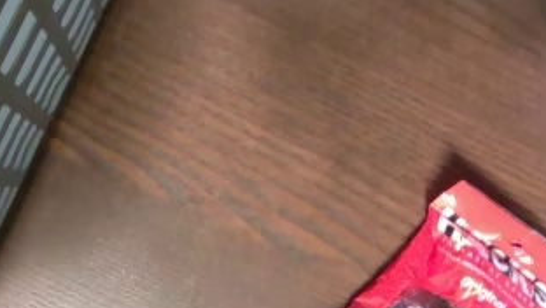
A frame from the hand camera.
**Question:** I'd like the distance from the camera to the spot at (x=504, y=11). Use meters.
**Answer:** 0.42 meters

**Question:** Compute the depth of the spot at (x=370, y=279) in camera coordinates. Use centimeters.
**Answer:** 39 centimeters

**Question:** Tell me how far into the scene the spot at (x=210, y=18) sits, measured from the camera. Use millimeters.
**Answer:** 393 millimeters

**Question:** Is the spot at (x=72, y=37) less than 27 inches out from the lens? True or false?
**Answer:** True

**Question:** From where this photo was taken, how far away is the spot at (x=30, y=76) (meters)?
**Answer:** 0.24 meters

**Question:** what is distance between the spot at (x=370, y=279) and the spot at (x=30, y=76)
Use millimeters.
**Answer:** 252 millimeters

